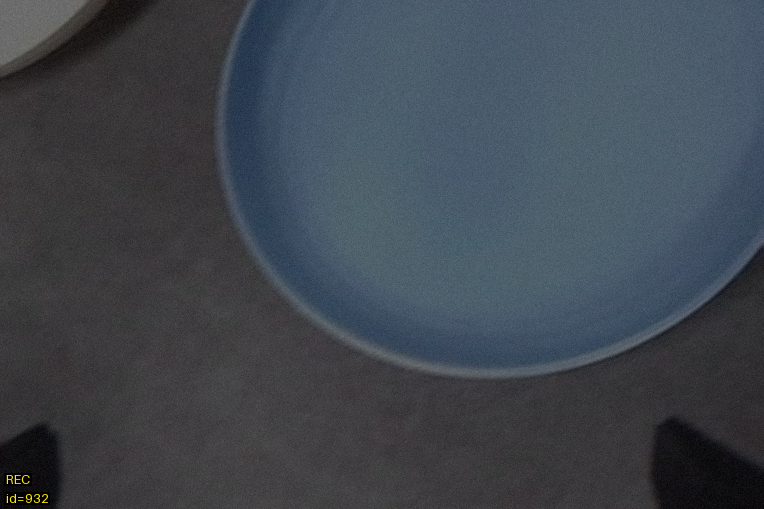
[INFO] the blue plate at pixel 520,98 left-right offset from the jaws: 58 mm right.
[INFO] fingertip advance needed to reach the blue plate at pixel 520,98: 222 mm.
